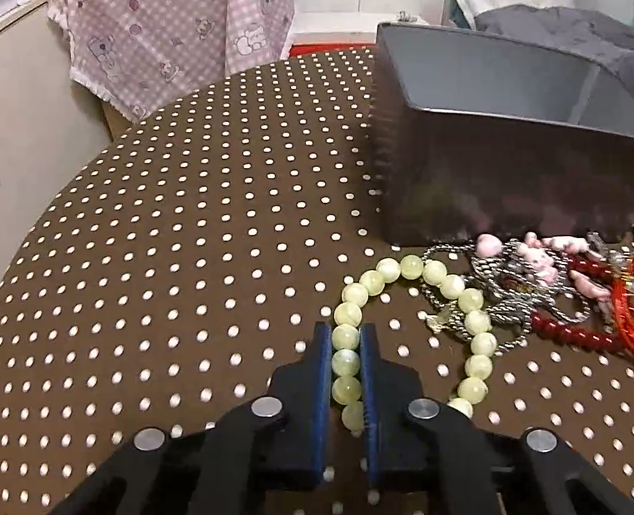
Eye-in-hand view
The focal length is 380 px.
From the camera, how far is pixel x=334, y=44?
[A] 269.1 cm [B] 119.6 cm [C] 79.7 cm [D] 179.4 cm
Answer:
B
From the camera, how far is pixel x=410, y=175?
[A] 6.2 cm [B] 29.1 cm [C] 13.5 cm
Answer:
C
From the camera, how far is pixel x=97, y=163?
[A] 29.5 cm [B] 20.8 cm [C] 14.7 cm [D] 10.4 cm
Answer:
B
From the camera, how far is pixel x=327, y=296?
[A] 9.1 cm [B] 15.1 cm [C] 42.1 cm [D] 25.2 cm
Answer:
B
From the camera, how far is pixel x=99, y=8?
[A] 66.0 cm [B] 140.7 cm
Answer:
A
From the camera, how far is pixel x=552, y=272?
[A] 14.5 cm [B] 21.5 cm [C] 47.5 cm [D] 32.0 cm
Answer:
A
Under 30 cm from the camera, pixel x=401, y=216?
[A] No [B] Yes
Answer:
B
